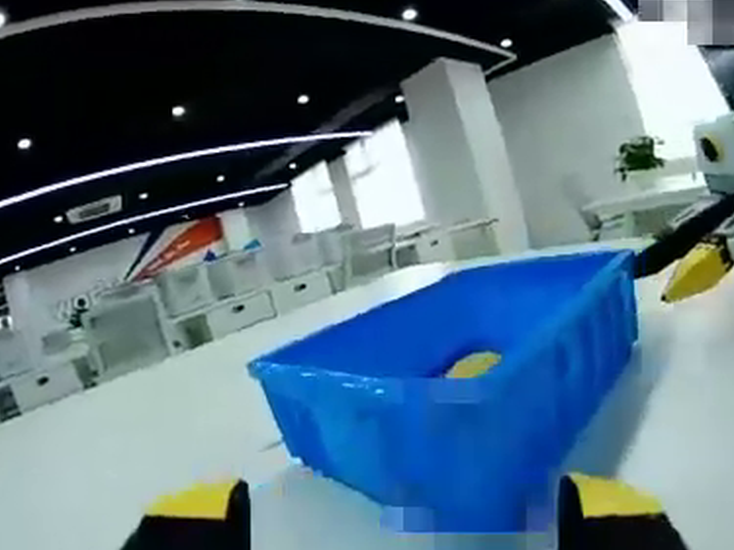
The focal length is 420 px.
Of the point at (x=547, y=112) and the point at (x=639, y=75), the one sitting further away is the point at (x=547, y=112).
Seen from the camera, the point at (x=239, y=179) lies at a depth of 6.46 m.
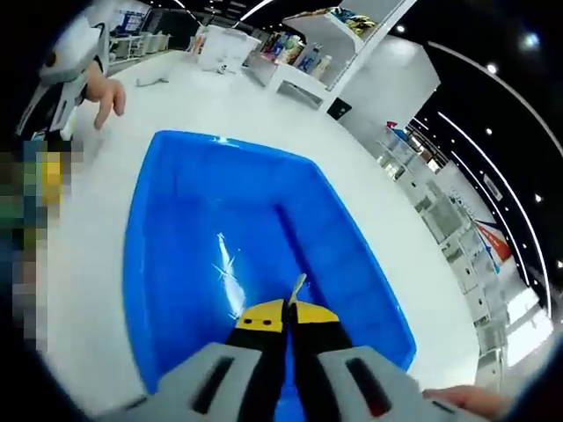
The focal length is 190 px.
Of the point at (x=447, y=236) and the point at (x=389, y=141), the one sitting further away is the point at (x=389, y=141).
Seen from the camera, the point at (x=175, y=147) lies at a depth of 0.13 m.
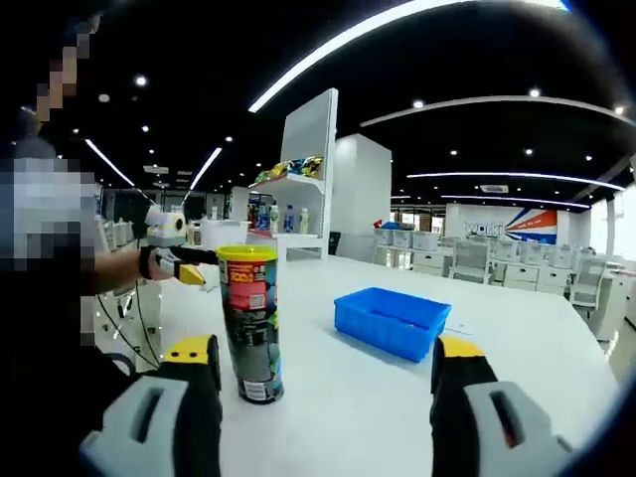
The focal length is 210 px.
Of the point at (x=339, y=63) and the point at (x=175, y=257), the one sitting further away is the point at (x=339, y=63).
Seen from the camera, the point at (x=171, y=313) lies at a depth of 0.40 m.
